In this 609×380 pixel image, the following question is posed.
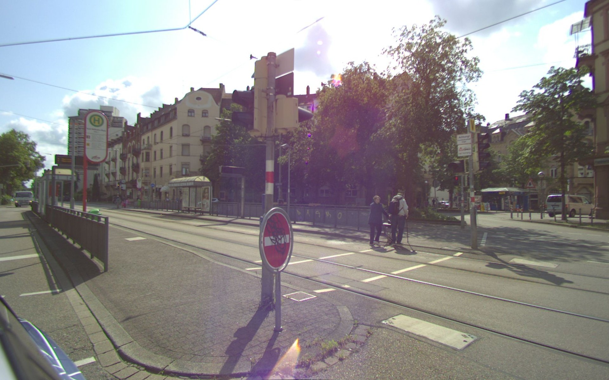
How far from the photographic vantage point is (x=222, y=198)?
57.0 metres

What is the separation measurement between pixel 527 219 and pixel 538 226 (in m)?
7.89

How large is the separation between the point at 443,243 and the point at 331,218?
18.4 ft

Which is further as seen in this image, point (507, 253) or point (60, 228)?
point (60, 228)

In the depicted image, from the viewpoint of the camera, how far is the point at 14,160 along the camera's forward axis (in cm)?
5915

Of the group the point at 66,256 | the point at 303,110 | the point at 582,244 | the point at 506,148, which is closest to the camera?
the point at 303,110

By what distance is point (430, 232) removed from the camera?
1536cm

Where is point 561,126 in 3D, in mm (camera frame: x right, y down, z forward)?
(18571, -4308, 22464)

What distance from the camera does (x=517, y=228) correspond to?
1763 centimetres

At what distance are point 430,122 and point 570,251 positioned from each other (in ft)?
37.6

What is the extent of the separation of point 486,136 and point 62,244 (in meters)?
12.4

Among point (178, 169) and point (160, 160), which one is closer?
point (178, 169)

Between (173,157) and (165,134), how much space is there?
266 inches

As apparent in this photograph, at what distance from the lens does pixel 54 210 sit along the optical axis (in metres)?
13.5

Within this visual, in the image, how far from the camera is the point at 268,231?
46.7 feet

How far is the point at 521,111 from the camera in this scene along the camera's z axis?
24345mm

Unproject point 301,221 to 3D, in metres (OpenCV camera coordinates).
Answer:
(0.09, 1.65, 16.19)

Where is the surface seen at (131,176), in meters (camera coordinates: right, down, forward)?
(-41.05, -2.94, 77.10)

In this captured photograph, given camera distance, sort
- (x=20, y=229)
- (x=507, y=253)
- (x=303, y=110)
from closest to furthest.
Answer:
1. (x=303, y=110)
2. (x=507, y=253)
3. (x=20, y=229)

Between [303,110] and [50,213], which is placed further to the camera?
[50,213]

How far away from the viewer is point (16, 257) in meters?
7.66

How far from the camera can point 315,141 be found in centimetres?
3396

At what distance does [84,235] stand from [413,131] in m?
17.7
